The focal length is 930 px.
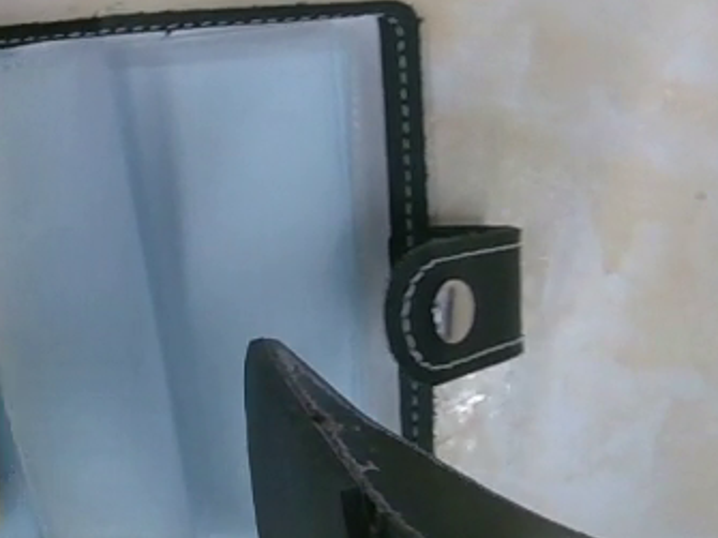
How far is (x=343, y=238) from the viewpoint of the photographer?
168 millimetres

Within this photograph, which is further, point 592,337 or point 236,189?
point 592,337

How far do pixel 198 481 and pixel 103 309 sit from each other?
0.121 ft

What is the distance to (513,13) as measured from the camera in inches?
7.04

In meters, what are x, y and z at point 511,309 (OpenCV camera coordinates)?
(0.024, 0.007, 0.164)

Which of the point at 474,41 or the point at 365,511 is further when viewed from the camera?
the point at 474,41

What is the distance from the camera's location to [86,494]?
166 millimetres

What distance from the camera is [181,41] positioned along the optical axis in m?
0.164

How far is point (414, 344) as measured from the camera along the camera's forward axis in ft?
0.469

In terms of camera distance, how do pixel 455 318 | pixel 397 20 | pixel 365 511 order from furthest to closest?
pixel 397 20 → pixel 455 318 → pixel 365 511

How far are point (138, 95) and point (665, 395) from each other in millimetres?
113

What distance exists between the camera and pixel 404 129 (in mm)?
173

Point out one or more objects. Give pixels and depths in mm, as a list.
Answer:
- card holder (264, 228): 167 mm
- loose translucent pocket leaf (91, 204): 158 mm

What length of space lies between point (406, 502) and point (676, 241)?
0.380ft

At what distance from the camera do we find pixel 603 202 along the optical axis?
18.5 cm

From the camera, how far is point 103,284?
160 millimetres

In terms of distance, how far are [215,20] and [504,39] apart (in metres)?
0.053

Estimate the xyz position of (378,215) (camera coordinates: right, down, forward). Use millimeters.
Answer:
(3, -10, 169)
